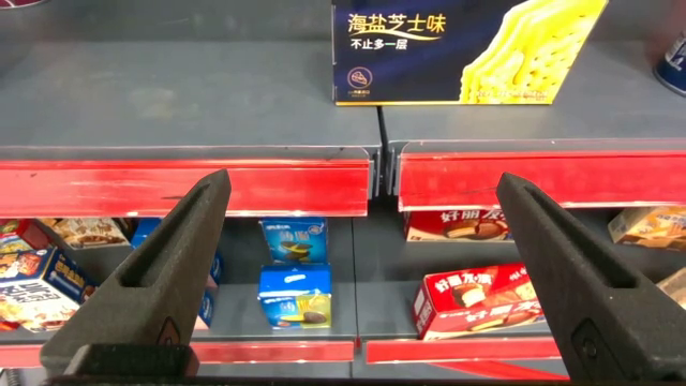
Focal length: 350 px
Judge whether the spot at column 30, row 58 lies more than 500 mm away from the camera. Nope.
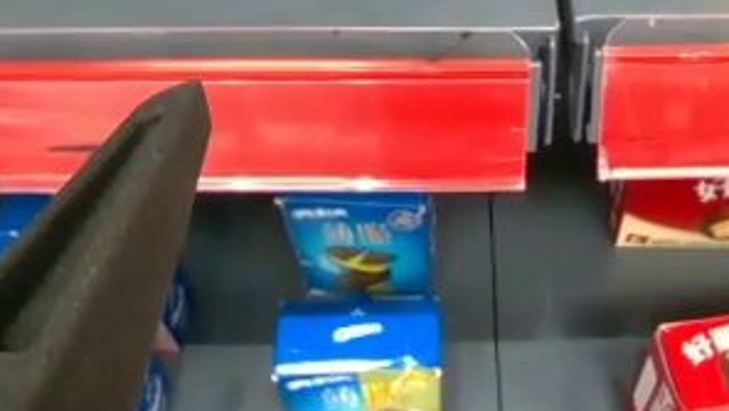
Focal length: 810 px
Judge whether the spot at column 227, row 136 lies more than 400 mm away from the camera. Nope.
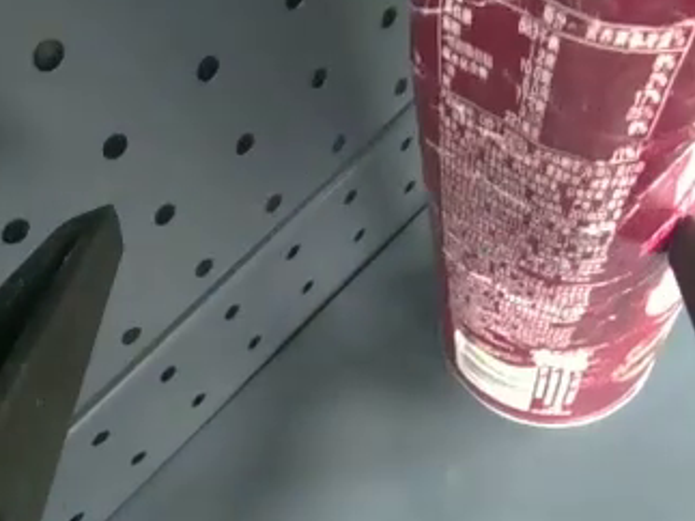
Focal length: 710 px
Judge whether the spot at column 549, row 500 lies more than 500 mm away from the camera. Nope.
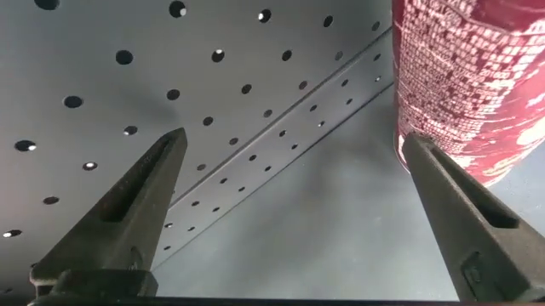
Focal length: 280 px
Judge whether the spot at column 68, row 250 lies more than 30 mm away from the camera. Yep.
